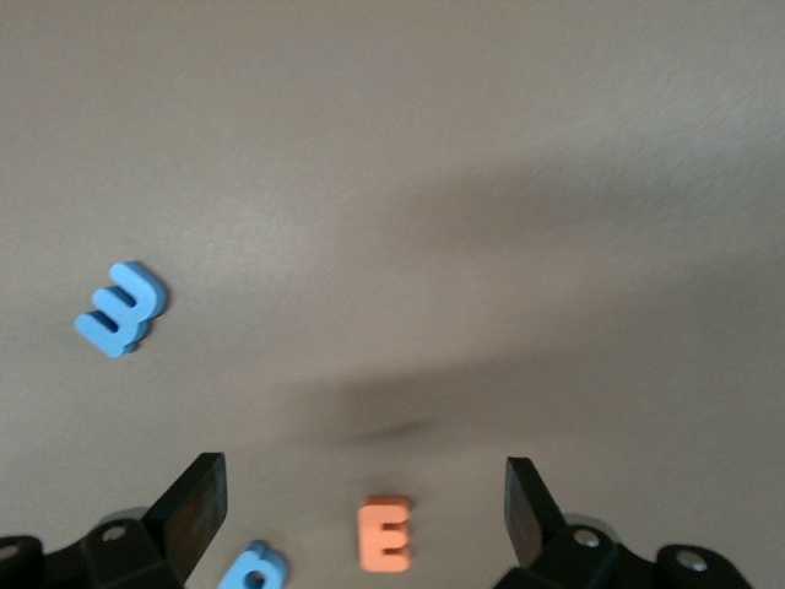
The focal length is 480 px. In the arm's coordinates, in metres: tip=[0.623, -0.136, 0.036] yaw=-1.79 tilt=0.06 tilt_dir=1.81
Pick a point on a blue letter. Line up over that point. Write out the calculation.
Blue letter: at (254, 569)
Spot straight below the gripper: (378, 433)
Offset right in the picture ≈ -0.059 m
Offset up in the picture ≈ -0.067 m
Picture right, in the arm's axes = (cos(yaw), sin(yaw)) = (cos(-1.79), sin(-1.79)) = (-0.217, -0.976)
Picture up, in the arm's axes = (-sin(yaw), cos(yaw)) = (0.976, -0.217)
Move = offset right × picture right + offset up × picture up = -0.059 × (-0.217, -0.976) + (-0.067) × (0.976, -0.217) = (-0.053, 0.072) m
New position = tip + move = (0.623, -0.136) + (-0.053, 0.072) = (0.570, -0.064) m
Distance to move = √((-0.053)² + 0.072²) = 0.089 m
Already lined up (within 0.02 m)? 0.089 ≥ 0.02, so no
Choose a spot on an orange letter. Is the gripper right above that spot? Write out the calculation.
Orange letter: at (384, 536)
Spot straight below the gripper: (378, 433)
Offset right in the picture ≈ 0.003 m
Offset up in the picture ≈ -0.044 m
Picture right, in the arm's axes = (cos(yaw), sin(yaw)) = (cos(-1.79), sin(-1.79)) = (-0.217, -0.976)
Picture up, in the arm's axes = (-sin(yaw), cos(yaw)) = (0.976, -0.217)
Move = offset right × picture right + offset up × picture up = 0.003 × (-0.217, -0.976) + (-0.044) × (0.976, -0.217) = (-0.044, 0.007) m
New position = tip + move = (0.623, -0.136) + (-0.044, 0.007) = (0.579, -0.129) m
Distance to move = √((-0.044)² + 0.007²) = 0.045 m
Lined up (within 0.02 m)? 0.045 ≥ 0.02, so no
